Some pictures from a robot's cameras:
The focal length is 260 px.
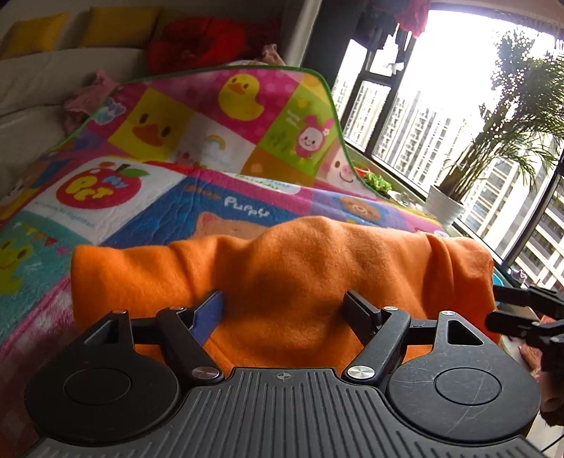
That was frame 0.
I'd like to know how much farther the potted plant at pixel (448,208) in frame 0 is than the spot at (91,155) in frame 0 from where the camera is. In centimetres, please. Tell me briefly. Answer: 121.9 centimeters farther.
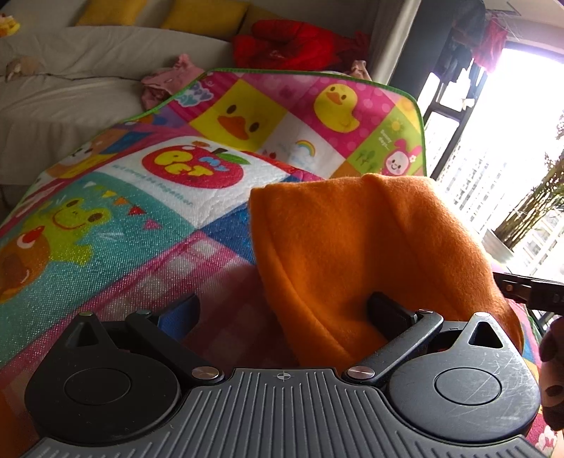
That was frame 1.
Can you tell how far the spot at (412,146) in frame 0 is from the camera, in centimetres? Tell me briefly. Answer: The spot at (412,146) in frame 0 sits about 245.1 centimeters away.
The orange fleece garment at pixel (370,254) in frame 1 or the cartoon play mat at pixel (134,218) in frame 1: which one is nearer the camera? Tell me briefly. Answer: Going with the orange fleece garment.
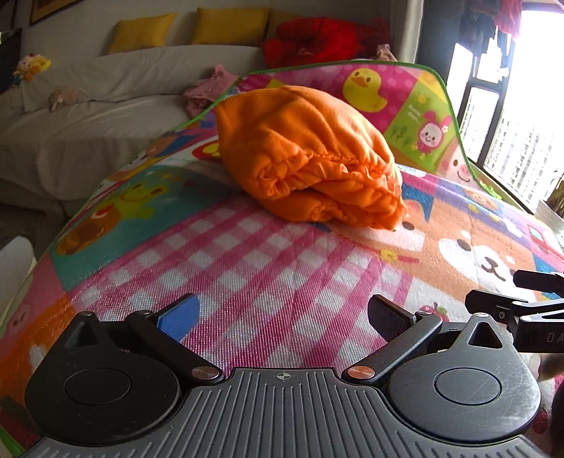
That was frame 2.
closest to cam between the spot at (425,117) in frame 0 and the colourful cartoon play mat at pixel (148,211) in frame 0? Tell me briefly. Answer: The colourful cartoon play mat at pixel (148,211) in frame 0, it seems.
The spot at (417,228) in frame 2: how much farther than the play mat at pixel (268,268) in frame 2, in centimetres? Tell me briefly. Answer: The spot at (417,228) in frame 2 sits 8.0 centimeters further back.
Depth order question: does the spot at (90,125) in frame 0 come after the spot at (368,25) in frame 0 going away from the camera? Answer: no
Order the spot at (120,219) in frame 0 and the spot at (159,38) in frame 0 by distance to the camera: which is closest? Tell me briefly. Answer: Closer: the spot at (120,219) in frame 0
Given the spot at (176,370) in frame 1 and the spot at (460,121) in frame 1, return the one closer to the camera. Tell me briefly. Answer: Pretty sure it's the spot at (176,370) in frame 1.
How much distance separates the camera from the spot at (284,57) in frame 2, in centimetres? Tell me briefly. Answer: 97.5 centimeters, roughly.
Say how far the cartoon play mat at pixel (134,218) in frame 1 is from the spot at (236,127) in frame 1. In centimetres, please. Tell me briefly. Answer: About 52.4 centimeters, straight-line.
